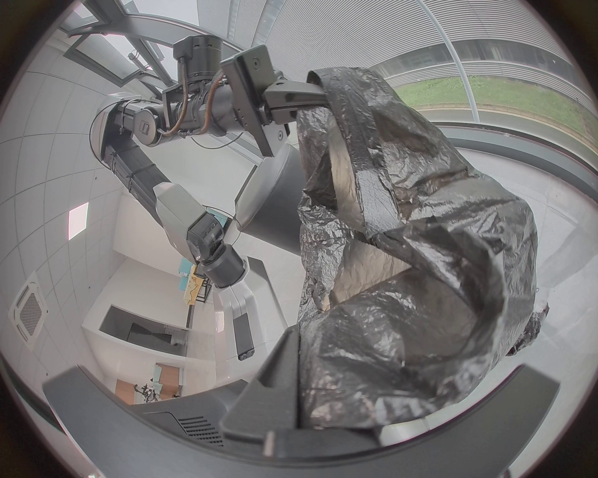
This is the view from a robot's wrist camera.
Tell me which of the spot at (x=198, y=191) and the spot at (x=199, y=125) is more distant from the lens.
the spot at (x=198, y=191)
Tell me which of the spot at (x=260, y=354) and the spot at (x=297, y=93) is more distant from the lens.
the spot at (x=260, y=354)
Tell me which of the spot at (x=249, y=215) and the spot at (x=221, y=362) is more distant from the lens.
the spot at (x=249, y=215)
The spot at (x=220, y=231) — depth? [mm]
Depth: 308 millimeters.
Length of the straight line joining the spot at (x=199, y=125) and the spot at (x=221, y=362)? [mm]
I'd say 342 millimeters.
Measure the spot at (x=297, y=93) to the spot at (x=249, y=215), straight line. [mm]
They're about 356 millimeters apart.
Between the spot at (x=260, y=354) and the spot at (x=198, y=191), how far is it? [mm]
3538 millimeters
